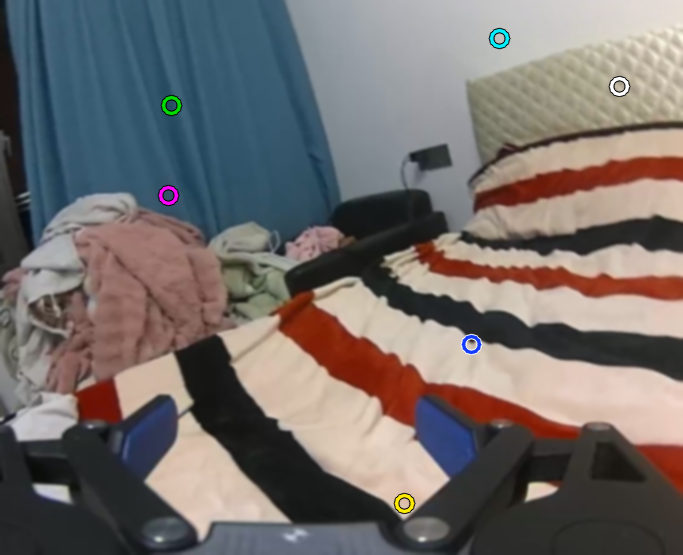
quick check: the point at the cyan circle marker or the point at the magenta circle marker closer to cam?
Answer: The point at the cyan circle marker
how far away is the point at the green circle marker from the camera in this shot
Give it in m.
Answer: 1.8 m
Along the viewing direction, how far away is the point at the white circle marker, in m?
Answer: 0.9 m
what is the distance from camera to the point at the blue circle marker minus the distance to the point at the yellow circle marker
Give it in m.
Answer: 0.3 m
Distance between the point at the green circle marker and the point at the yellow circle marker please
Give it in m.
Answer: 1.9 m
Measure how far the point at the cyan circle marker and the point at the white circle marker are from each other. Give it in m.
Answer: 0.5 m
